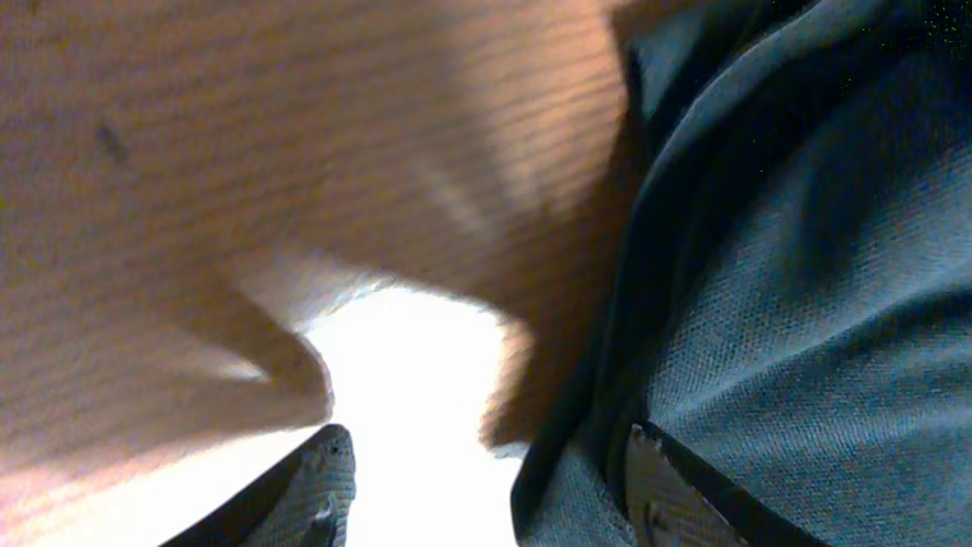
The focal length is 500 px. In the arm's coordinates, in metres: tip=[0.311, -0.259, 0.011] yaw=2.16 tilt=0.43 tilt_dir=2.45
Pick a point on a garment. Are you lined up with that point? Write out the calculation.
Garment: pixel (781, 347)
Spot straight below the gripper: (451, 397)
Gap right in the image ≈ 0.064 m
Gap up in the image ≈ 0.015 m
Image right, in the arm's axes = (cos(yaw), sin(yaw)) = (cos(2.16), sin(2.16)) = (-0.556, 0.831)
Image up, in the arm's axes = (-sin(yaw), cos(yaw)) = (-0.831, -0.556)
Move = gap right · image right + gap up · image up = 0.064 · (-0.556, 0.831) + 0.015 · (-0.831, -0.556) = (-0.048, 0.045) m
New position = tip + move = (0.311, -0.259) + (-0.048, 0.045) = (0.263, -0.214) m
Length of the move = √((-0.048)² + 0.045²) = 0.066 m
Lined up (within 0.02 m)? 0.066 ≥ 0.02, so no
